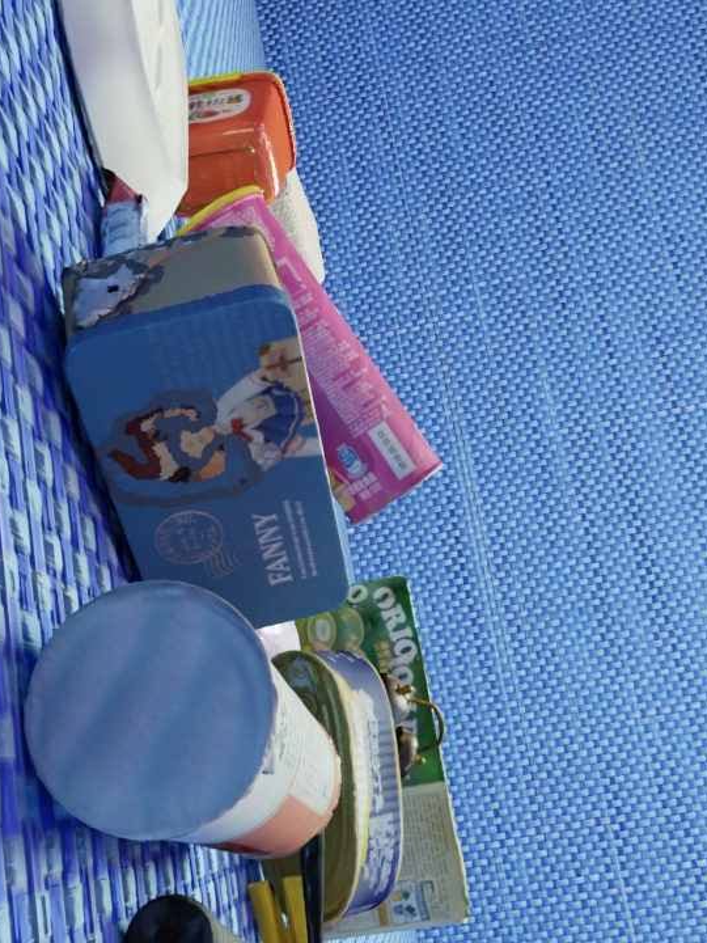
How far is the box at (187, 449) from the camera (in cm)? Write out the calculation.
Edges: (161, 241), (259, 626)
Real size parallel to the image plane ≈ 16.2 cm
Size in the image = √((259 − 161)² + (626 − 241)²) = 397 px
Focal length ≈ 1200 px
Depth = focal length × real size ÷ size in the image = 1200 × 16.2 ÷ 397 = 49.0 cm
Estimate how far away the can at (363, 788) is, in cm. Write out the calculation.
Edges: (325, 651), (376, 906)
Real size parallel to the image plane ≈ 14.5 cm
Size in the image = √((376 − 325)² + (906 − 651)²) = 260 px
Depth = focal length × real size ÷ size in the image = 1200 × 14.5 ÷ 260 = 66.9 cm
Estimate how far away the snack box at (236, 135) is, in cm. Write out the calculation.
Edges: (191, 81), (191, 216)
Real size parallel to the image plane ≈ 8.9 cm
Size in the image = 216 − 81 = 135 px
Depth = focal length × real size ÷ size in the image = 1200 × 8.9 ÷ 135 = 79.1 cm
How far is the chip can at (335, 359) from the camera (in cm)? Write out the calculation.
Edges: (207, 205), (402, 496)
Real size parallel to the image plane ≈ 21.8 cm
Size in the image = √((402 − 207)² + (496 − 205)²) = 350 px
Depth = focal length × real size ÷ size in the image = 1200 × 21.8 ÷ 350 = 74.7 cm
